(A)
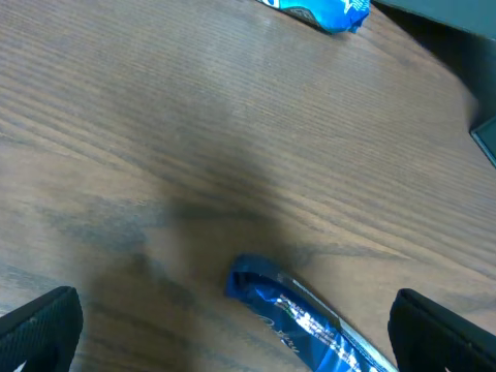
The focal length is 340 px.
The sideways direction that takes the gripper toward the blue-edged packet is right.
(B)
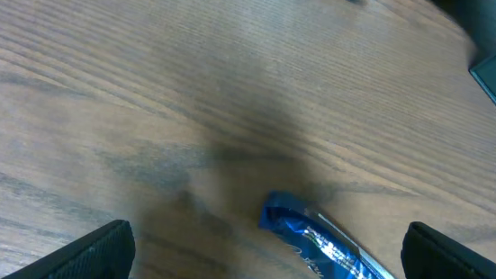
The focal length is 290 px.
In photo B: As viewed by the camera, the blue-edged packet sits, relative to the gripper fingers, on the right.
